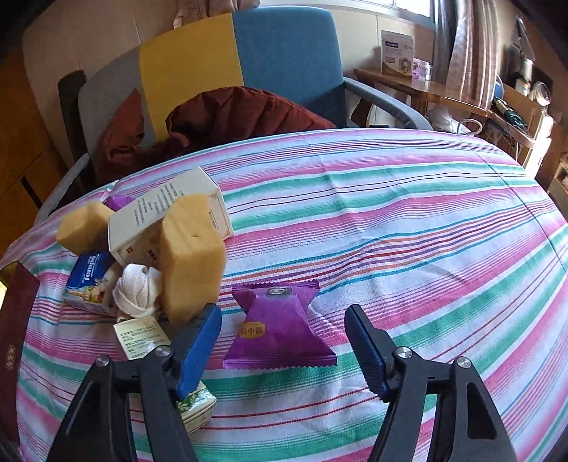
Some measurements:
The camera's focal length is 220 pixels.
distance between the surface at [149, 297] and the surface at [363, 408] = 13.9 cm
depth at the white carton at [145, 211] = 14.5 cm
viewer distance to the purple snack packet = 10.3 cm
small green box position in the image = [196, 407]
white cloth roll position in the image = [139, 288]
